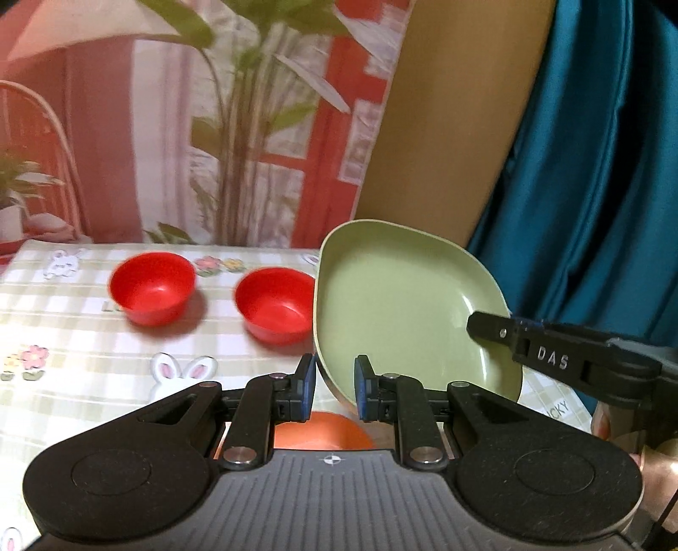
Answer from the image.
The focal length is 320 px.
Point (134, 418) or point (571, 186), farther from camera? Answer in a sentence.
Point (571, 186) is further.

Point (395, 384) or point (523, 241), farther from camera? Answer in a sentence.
Point (523, 241) is further.

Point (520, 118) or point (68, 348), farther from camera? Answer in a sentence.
Point (520, 118) is further.

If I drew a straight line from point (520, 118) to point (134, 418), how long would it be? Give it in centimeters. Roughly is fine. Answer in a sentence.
They're about 73 centimeters apart.

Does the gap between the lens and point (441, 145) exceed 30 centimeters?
Yep.

